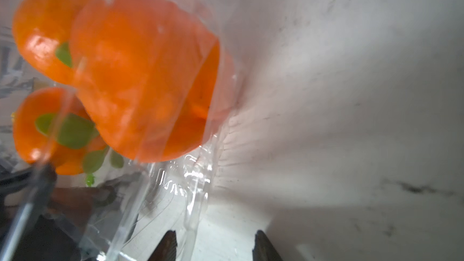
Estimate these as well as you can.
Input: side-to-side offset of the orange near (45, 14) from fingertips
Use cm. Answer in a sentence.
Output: To be in line with the orange near (45, 14), the fingertips should slide 8.4 cm left.
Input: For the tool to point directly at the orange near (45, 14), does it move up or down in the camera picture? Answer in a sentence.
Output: To point straight at the orange near (45, 14), the robot's hand shifts in its camera picture up.
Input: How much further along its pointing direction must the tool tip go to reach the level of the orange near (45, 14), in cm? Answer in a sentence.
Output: Along where the gripper points, the separation between its tips and the orange near (45, 14) is 4.0 cm.
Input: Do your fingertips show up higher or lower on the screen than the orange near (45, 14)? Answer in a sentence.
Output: In the shot, the fingertips appear lower than the orange near (45, 14).
